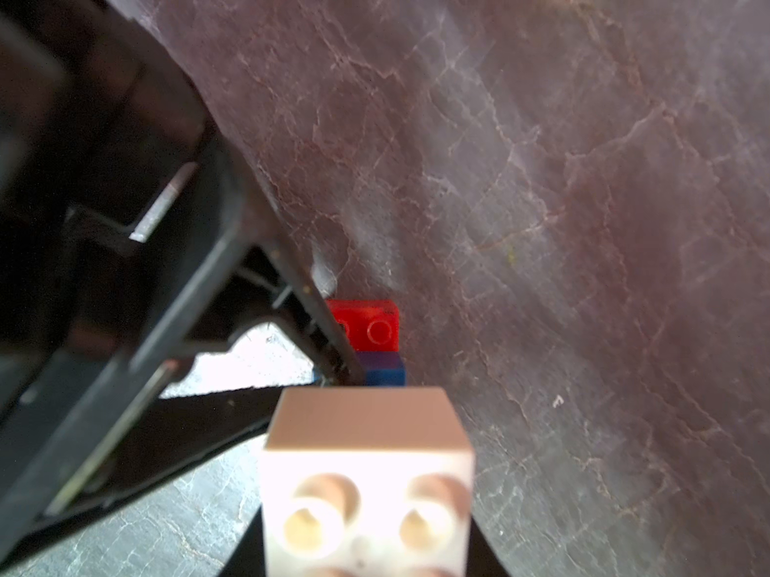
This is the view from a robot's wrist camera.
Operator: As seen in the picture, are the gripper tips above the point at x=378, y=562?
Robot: yes
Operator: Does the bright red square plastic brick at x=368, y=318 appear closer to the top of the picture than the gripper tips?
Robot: yes
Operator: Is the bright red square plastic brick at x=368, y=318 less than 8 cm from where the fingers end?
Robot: yes
